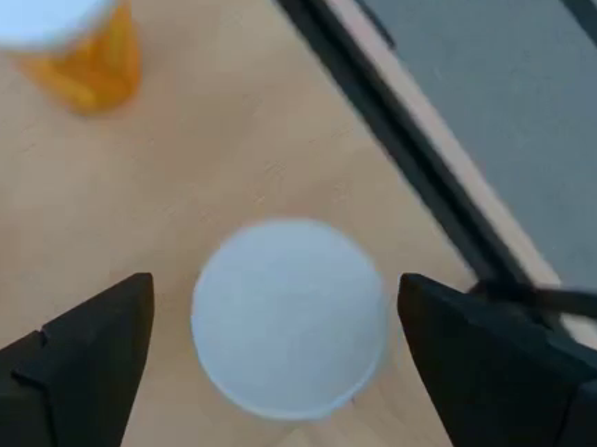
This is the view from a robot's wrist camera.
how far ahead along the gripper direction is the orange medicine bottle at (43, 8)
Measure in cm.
2.0 cm
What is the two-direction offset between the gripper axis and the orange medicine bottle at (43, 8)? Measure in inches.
left: 2.2 in / up: 2.5 in
